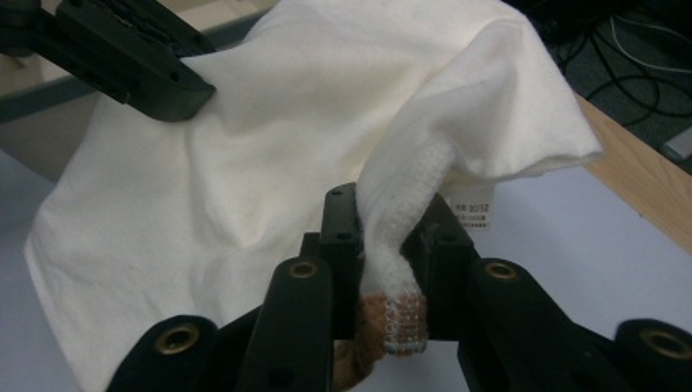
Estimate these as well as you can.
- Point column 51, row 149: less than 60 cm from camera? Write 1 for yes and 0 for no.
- 1
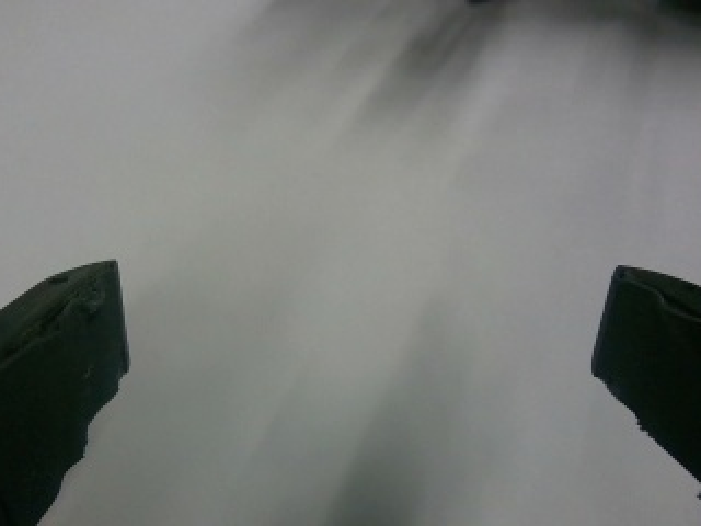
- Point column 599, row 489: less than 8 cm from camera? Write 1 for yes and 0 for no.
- 0
